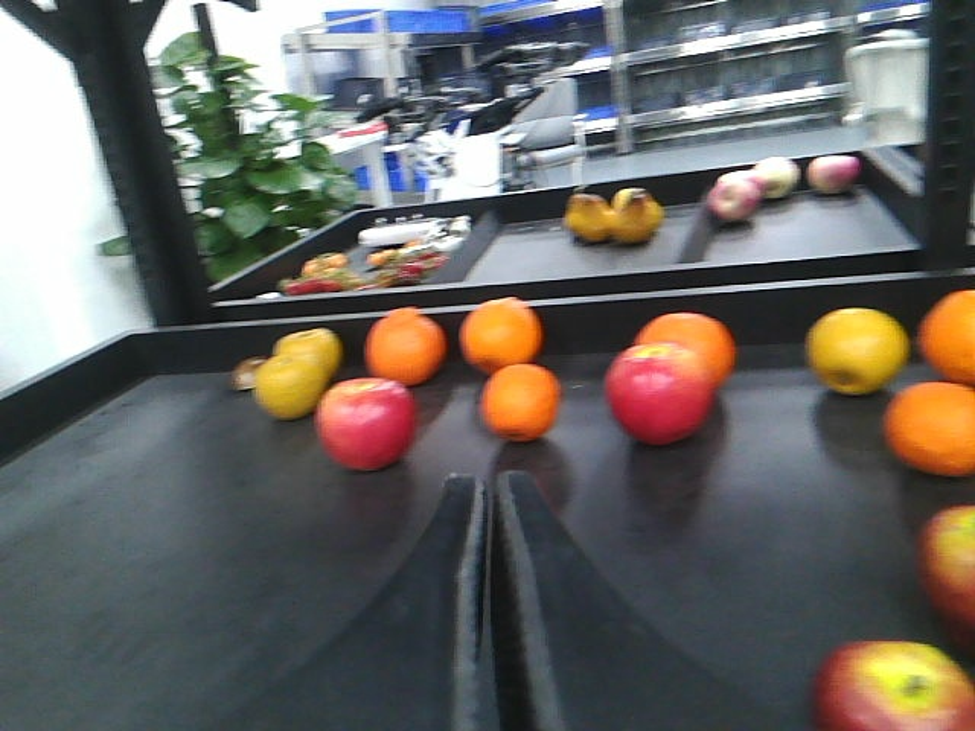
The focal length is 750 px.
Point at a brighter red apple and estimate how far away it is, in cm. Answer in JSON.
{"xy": [367, 414], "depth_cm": 72.6}
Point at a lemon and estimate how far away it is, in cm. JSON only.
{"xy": [858, 346], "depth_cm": 71.0}
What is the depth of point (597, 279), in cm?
103.5
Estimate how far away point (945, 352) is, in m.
0.707
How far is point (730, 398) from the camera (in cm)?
78.4
